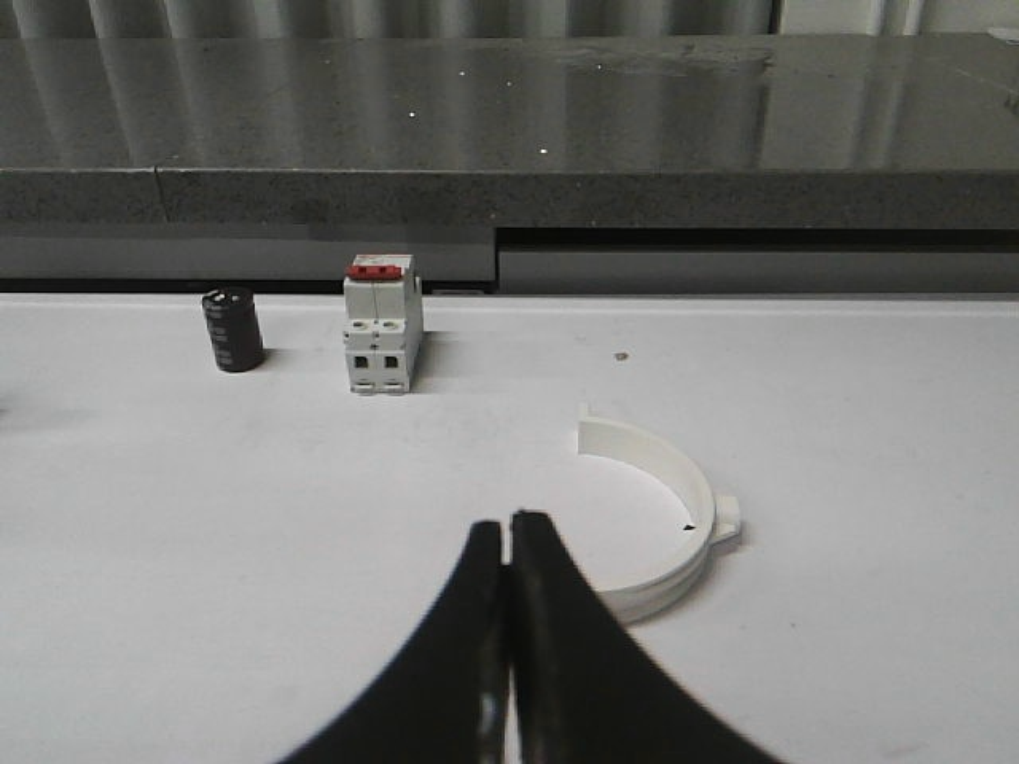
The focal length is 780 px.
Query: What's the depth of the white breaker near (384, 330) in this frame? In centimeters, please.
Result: 45.1
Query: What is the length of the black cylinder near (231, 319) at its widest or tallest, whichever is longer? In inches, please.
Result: 2.0
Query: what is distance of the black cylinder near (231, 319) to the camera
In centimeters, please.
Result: 47.5
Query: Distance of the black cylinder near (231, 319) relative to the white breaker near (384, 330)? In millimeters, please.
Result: 99
